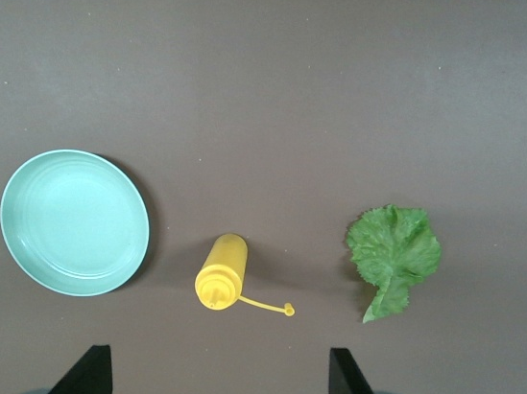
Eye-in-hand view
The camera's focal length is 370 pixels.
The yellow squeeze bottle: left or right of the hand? Left
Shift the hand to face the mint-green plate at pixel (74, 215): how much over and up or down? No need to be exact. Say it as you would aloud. Left by two hundred twenty-two millimetres / up by twenty-eight millimetres
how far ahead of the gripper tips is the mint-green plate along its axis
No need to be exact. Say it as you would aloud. Three hundred forty-six millimetres
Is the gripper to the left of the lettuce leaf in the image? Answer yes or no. Yes
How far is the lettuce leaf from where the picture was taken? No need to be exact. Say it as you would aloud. Four hundred eighty-seven millimetres
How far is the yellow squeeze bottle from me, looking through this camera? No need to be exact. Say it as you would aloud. Three hundred sixty-one millimetres
